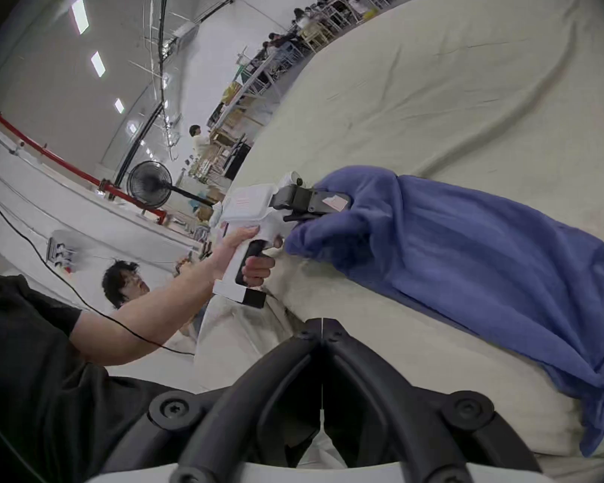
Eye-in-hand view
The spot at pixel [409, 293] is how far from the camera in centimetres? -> 21.5
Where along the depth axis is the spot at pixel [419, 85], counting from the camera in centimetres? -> 30.3
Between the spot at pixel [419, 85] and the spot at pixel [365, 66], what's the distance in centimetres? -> 32.3
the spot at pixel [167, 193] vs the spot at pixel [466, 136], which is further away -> spot at pixel [167, 193]
